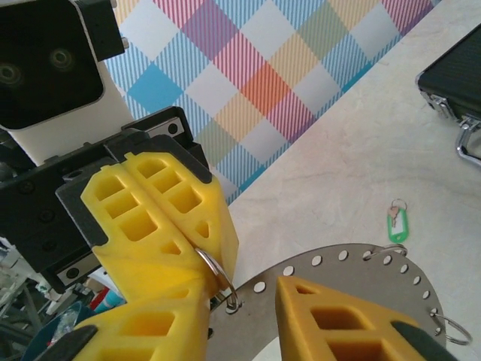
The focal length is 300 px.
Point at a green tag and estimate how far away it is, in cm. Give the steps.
Location: (398, 233)
Endpoints: (388, 226), (407, 224)
Apparent size = sqrt((407 - 388)^2 + (226 - 224)^2) = 19 px
Real size ≈ 2.1 cm
Depth = focal length * real size / apparent size = 300 * 2.1 / 19 = 33.2 cm
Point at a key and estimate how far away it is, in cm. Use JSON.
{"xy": [393, 210], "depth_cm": 36.9}
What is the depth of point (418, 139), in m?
0.41
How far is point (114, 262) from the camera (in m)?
0.09
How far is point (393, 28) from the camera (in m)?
0.67
